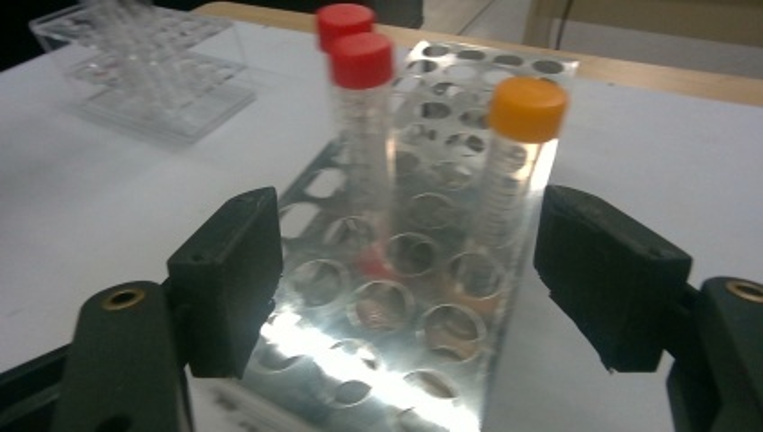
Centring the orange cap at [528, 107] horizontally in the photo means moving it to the left.
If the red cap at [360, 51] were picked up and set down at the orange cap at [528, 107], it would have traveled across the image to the right.
